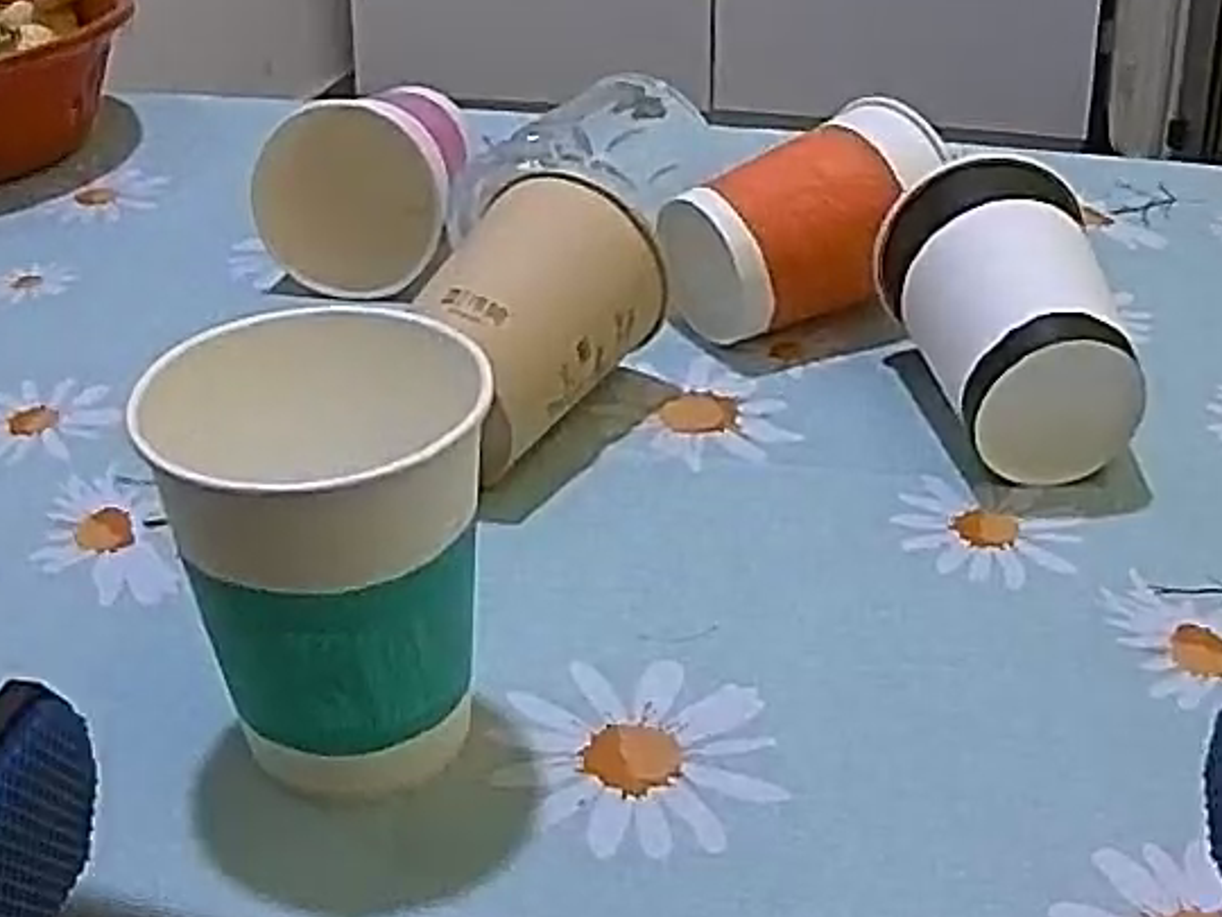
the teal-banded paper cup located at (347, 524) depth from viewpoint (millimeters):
250
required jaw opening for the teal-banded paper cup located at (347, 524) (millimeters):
58
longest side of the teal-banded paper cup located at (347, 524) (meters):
0.107
